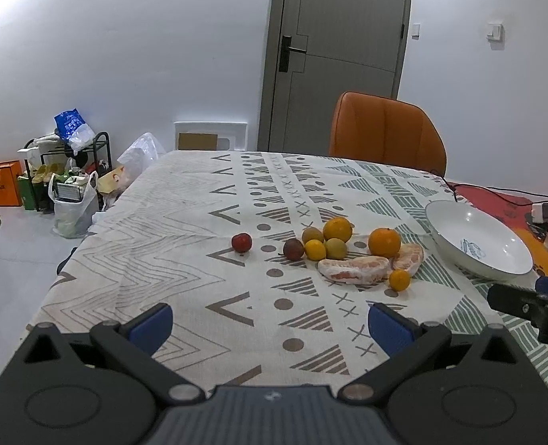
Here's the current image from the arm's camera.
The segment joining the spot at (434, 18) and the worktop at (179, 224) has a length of 178.7 cm.
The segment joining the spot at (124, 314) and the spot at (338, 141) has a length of 76.6 cm.
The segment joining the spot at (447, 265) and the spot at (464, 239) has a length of 10.1 cm.
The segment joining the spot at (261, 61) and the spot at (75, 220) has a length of 145.1 cm.
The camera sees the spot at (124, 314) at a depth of 23.9 cm.
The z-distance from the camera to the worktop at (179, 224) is 38.0 cm.
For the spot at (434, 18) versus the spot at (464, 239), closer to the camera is the spot at (464, 239).
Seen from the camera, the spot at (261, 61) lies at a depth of 159.9 cm.
